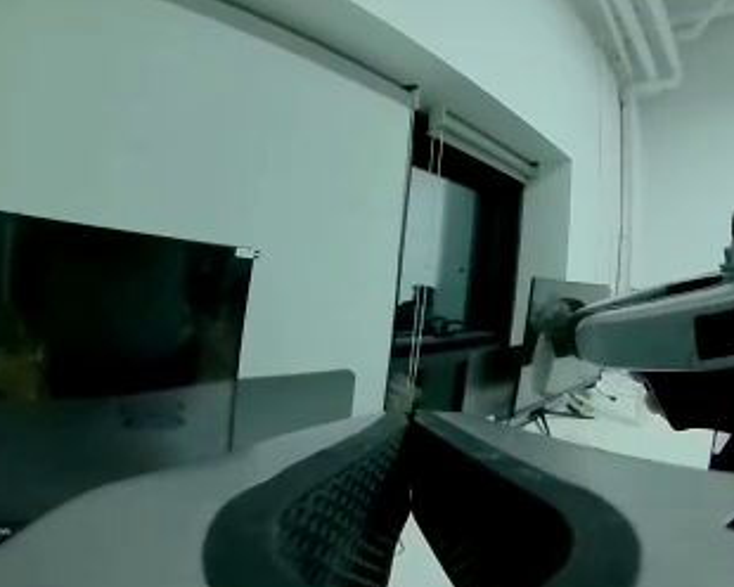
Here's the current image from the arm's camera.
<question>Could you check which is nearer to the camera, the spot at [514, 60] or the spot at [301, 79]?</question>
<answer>the spot at [301, 79]</answer>
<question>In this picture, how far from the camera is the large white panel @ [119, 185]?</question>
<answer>59.0 centimetres</answer>
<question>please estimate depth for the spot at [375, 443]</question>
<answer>9.2 centimetres</answer>
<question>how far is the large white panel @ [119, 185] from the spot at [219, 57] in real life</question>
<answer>33.8 centimetres</answer>
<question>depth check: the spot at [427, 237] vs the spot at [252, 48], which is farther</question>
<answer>the spot at [427, 237]</answer>
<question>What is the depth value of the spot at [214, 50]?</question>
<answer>63.6 centimetres</answer>
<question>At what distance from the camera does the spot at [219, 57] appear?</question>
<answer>64.5 centimetres</answer>
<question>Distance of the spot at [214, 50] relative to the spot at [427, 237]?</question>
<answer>95.8 centimetres</answer>
